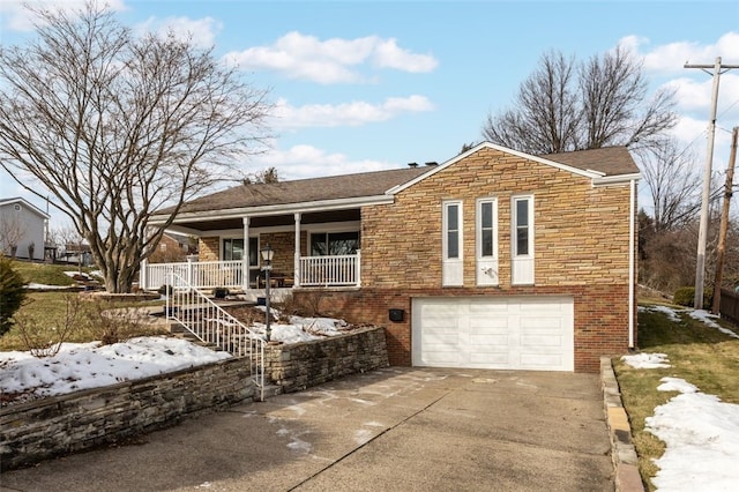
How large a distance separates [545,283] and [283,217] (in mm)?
9194

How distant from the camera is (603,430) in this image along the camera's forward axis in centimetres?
740

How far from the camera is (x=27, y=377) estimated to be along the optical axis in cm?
605

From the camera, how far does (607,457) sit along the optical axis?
243 inches

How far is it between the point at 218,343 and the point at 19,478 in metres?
4.73

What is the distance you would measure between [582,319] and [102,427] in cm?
1053

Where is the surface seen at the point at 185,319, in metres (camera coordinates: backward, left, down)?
(-10.07, 3.56, 1.42)

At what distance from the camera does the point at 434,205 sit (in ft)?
46.6

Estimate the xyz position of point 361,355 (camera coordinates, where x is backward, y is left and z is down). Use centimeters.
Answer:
(-1288, 19, 270)

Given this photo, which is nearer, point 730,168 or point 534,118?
point 730,168

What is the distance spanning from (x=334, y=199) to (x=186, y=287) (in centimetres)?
621

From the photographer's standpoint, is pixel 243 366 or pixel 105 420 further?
pixel 243 366

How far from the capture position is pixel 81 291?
17.7 m

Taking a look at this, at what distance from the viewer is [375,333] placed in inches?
546

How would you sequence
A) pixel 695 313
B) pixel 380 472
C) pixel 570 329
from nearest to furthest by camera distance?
1. pixel 380 472
2. pixel 570 329
3. pixel 695 313

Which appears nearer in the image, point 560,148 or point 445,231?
point 445,231

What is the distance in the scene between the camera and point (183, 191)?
17.0 m

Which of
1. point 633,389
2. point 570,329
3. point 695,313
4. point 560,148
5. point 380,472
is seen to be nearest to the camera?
point 380,472

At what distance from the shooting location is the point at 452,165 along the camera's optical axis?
556 inches

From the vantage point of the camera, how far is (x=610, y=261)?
1239 cm

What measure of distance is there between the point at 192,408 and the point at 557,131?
3290 centimetres

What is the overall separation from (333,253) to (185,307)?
28.3ft

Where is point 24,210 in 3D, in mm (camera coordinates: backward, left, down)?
(-41688, 27593, -2819)
